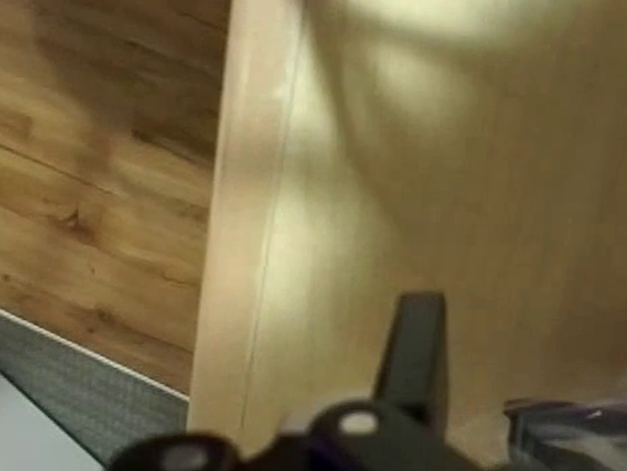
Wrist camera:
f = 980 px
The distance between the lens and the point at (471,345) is 262 millimeters.
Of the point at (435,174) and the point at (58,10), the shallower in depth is the point at (435,174).
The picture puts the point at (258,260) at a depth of 284 millimeters.
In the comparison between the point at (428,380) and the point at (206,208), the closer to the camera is the point at (428,380).
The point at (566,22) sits 205 millimeters from the camera.
